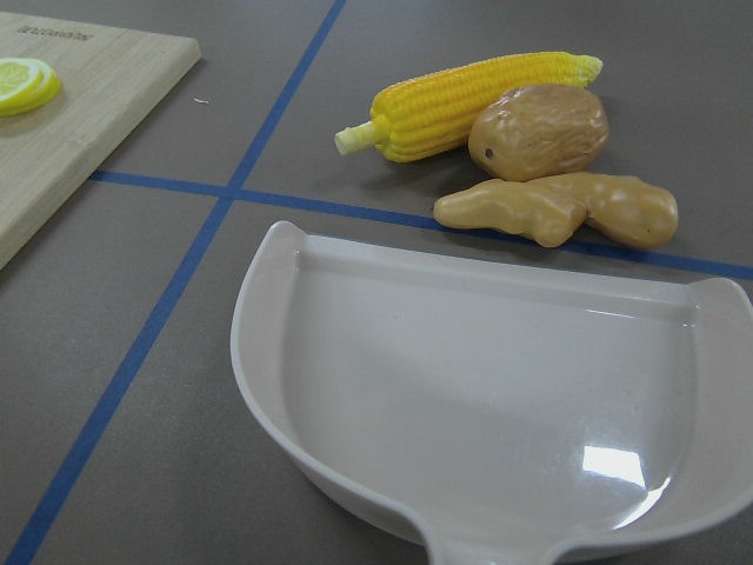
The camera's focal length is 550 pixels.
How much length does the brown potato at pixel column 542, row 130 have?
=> 3.3 inches
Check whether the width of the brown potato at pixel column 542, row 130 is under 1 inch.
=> nope
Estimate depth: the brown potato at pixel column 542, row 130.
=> 12.3 inches
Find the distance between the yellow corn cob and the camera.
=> 13.0 inches
